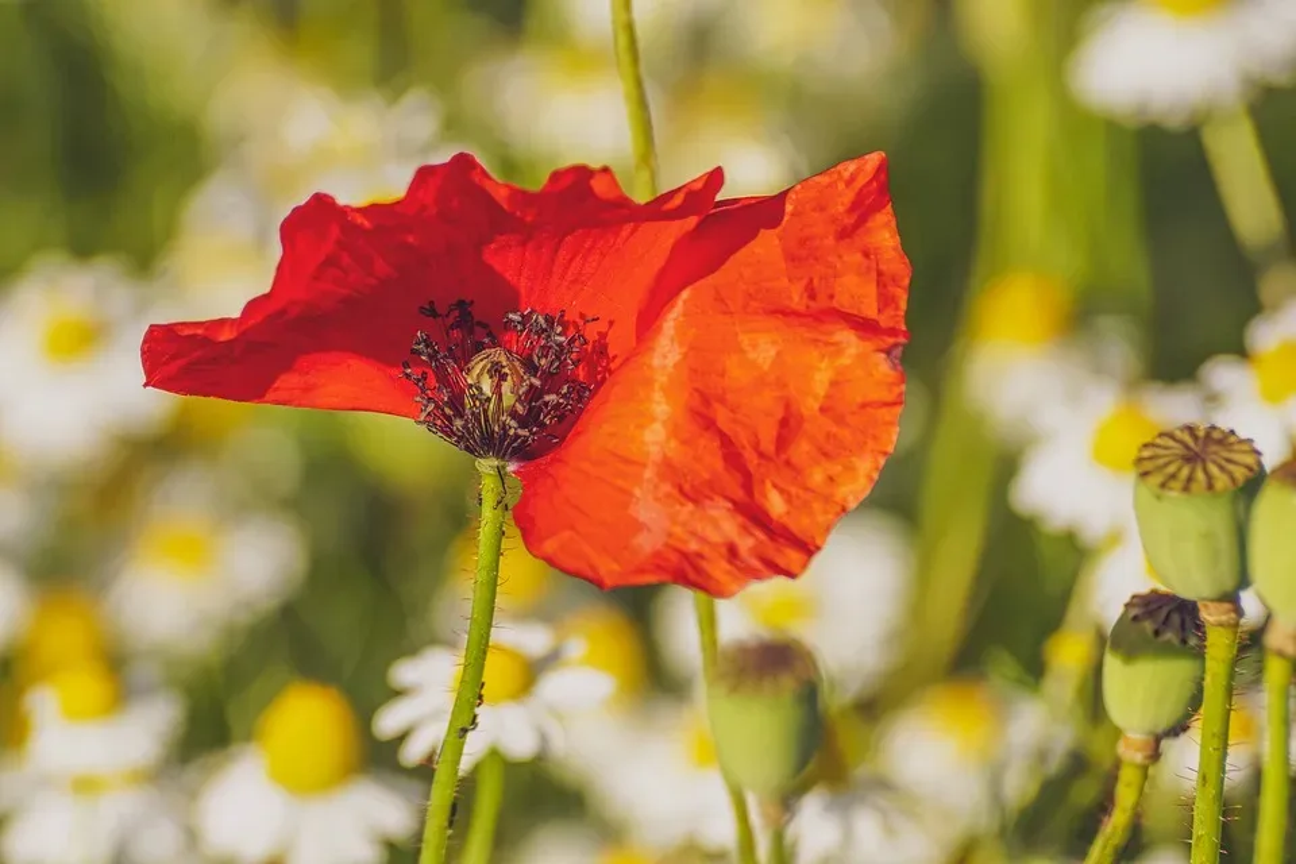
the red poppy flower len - 6.2cm
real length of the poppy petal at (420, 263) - 5.1cm
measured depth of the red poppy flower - 23.6cm
